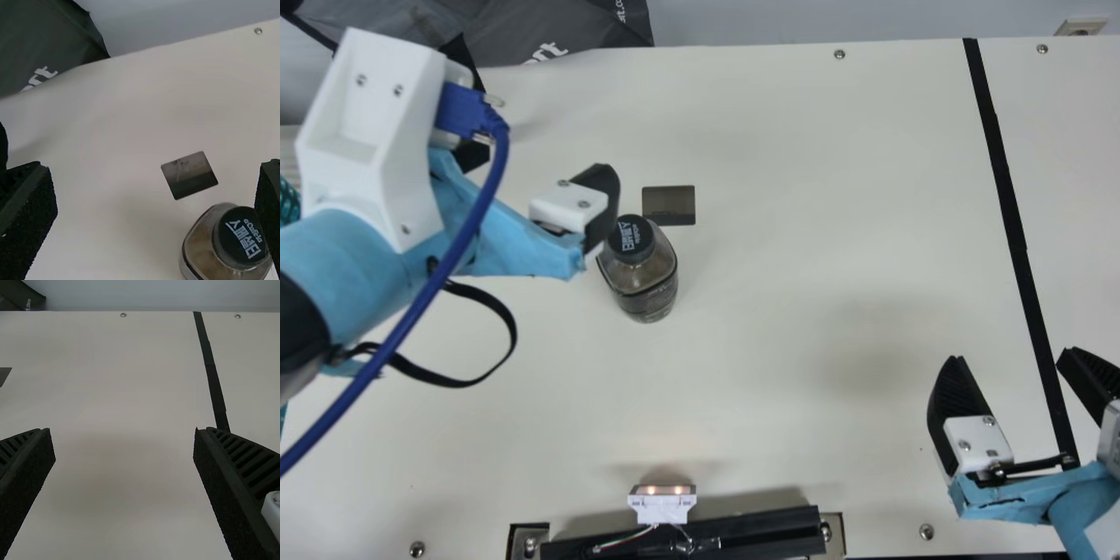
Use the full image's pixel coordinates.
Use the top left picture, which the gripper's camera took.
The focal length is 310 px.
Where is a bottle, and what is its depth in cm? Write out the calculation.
Pixel: (210, 254)
Edges: (191, 228), (265, 277)
Apparent span = √((265 - 191)² + (277 - 228)²) = 89 px
Physical span ≈ 6.4 cm
Depth = focal length × physical span / apparent span = 310 × 6.4 / 89 = 22.3 cm
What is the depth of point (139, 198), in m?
0.38
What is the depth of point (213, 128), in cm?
43.6
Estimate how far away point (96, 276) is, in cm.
33.5
